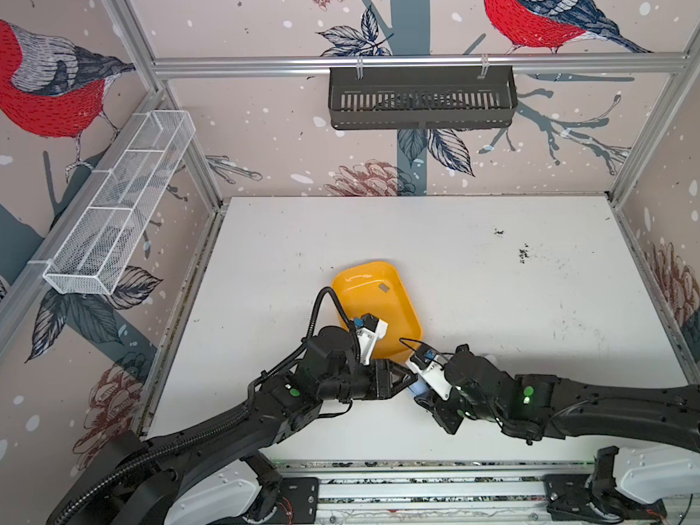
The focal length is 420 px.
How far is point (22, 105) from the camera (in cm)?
65.4
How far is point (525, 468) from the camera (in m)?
0.813
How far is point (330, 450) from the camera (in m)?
0.823
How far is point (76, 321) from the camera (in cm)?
75.3
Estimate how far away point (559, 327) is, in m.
0.972
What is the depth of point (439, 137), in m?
1.133
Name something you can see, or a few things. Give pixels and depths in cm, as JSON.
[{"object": "black hanging wire basket", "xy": [420, 98], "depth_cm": 105.8}, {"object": "white wire mesh basket", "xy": [93, 248], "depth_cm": 72.6}, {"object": "aluminium top crossbar", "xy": [142, 65], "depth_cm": 92.6}]
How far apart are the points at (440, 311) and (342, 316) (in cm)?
31.3
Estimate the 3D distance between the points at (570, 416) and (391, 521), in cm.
39.6
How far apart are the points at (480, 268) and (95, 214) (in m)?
0.835
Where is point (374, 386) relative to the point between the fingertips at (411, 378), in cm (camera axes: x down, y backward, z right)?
-1.5, 8.4, -6.5
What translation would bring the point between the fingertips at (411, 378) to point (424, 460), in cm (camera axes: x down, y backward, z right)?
16.7, -2.5, 2.4
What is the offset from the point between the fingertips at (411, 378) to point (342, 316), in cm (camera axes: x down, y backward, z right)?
-11.8, 1.8, -12.8
